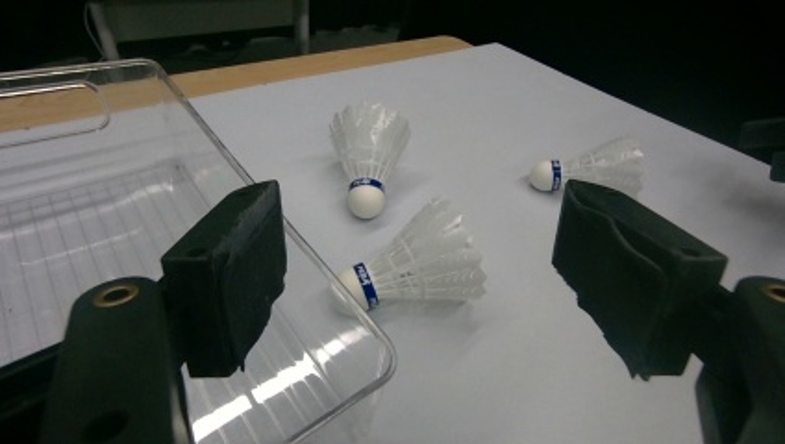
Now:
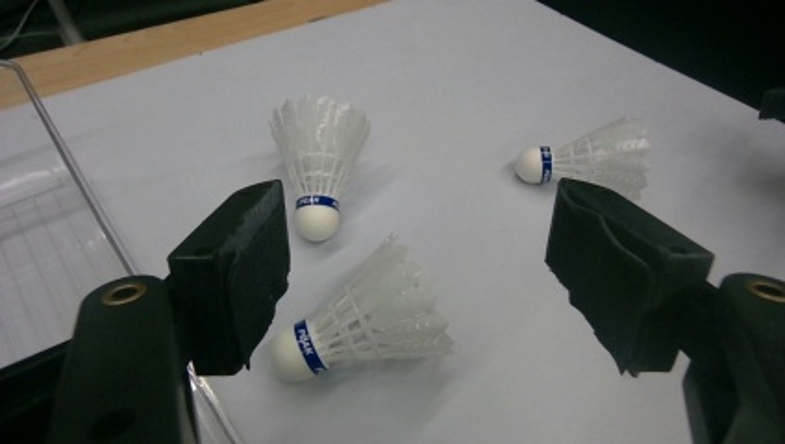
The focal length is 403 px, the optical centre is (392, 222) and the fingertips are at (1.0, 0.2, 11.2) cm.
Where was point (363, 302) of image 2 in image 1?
[413, 244]
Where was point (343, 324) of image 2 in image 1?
[395, 263]
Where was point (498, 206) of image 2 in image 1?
[516, 207]
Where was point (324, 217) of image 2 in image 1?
[374, 196]
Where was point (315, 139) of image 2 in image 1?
[369, 135]
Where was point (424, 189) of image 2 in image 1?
[453, 190]
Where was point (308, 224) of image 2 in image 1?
[360, 201]
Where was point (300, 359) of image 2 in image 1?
[358, 291]
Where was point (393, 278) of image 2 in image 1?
[438, 223]
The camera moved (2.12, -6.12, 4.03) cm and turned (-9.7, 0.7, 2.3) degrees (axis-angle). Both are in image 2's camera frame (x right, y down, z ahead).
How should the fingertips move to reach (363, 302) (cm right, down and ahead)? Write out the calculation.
In image 1: (413, 244)
Lens distortion: small
With the camera's turn undone = (413, 244) rotated by (9.7, -0.7, -2.3) degrees = (408, 175)
Parallax in y = 175 - 302 = -127 px
Pixels from centre = 175 - 222 = -47 px
Depth = (focal length · move down - pixels from centre · move ahead) / parallax = (403 · (-6.12) - (-47) · 4.03) / (-127) = (-2466.36 - (-189.41)) / (-127) = -2276.95 / (-127) = 17.9 cm
Right of the camera = (x - centre x) · depth / focal length = (363 - 392) · 17.9 / 403 = -1.3 cm
Down from the camera = (y - centre y) · depth / focal length = (302 - 222) · 17.9 / 403 = 3.6 cm
Offset = (right, down, depth) - fingertips = (-1.3, 3.6, 17.9) - (1.0, 0.2, 11.2) = (-2.3, 3.4, 6.7) cm
Between the fingers? no
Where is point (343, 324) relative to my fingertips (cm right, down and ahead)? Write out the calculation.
In image 1: (395, 263)
Lens distortion: small
With the camera's turn undone = (395, 263) rotated by (9.7, -0.7, -2.3) degrees = (390, 195)
Parallax in y = 195 - 324 = -129 px
Pixels from centre = 195 - 222 = -27 px
Depth = (focal length · move down - pixels from centre · move ahead) / parallax = (403 · (-6.12) - (-27) · 4.03) / (-129) = (-2466.36 - (-108.81)) / (-129) = -2357.55 / (-129) = 18.3 cm
Right of the camera = (x - centre x) · depth / focal length = (343 - 392) · 18.3 / 403 = -2.2 cm
Down from the camera = (y - centre y) · depth / focal length = (324 - 222) · 18.3 / 403 = 4.6 cm
Offset = (right, down, depth) - fingertips = (-2.2, 4.6, 18.3) - (1.0, 0.2, 11.2) = (-3.2, 4.4, 7.1) cm
Between the fingers? no
